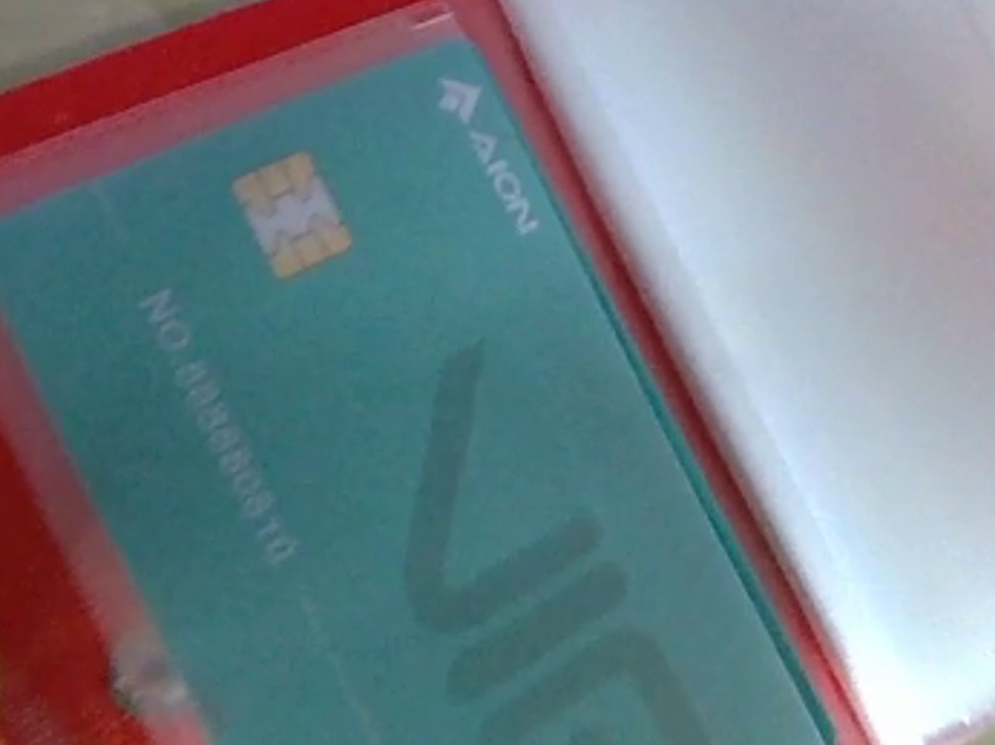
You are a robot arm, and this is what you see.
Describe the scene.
A close-up, slightly blurry view shows a teal card with a gold chip, the word AION and a printed number, lying at an angle. It sits in a clear sleeve over something red. A shiny, whitish surface fills the right side.

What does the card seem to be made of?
It seems to be made of plastic.

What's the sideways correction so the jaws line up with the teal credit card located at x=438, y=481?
0.4 inches left, approximately.

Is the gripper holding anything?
No gripper is visible

